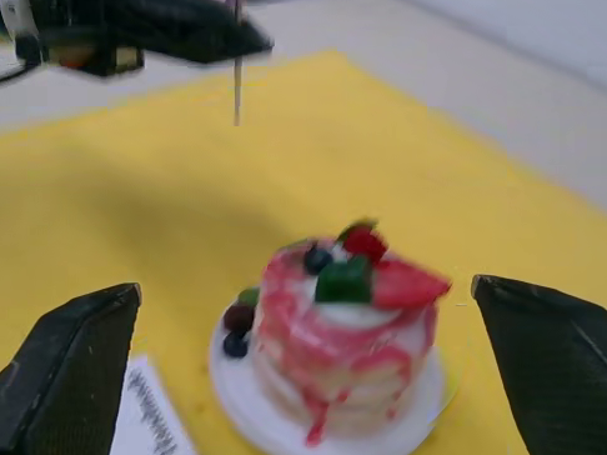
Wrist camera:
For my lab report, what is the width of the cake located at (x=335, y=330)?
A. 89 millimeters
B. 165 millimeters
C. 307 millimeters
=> A
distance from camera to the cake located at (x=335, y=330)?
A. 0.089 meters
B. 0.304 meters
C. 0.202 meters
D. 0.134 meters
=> C
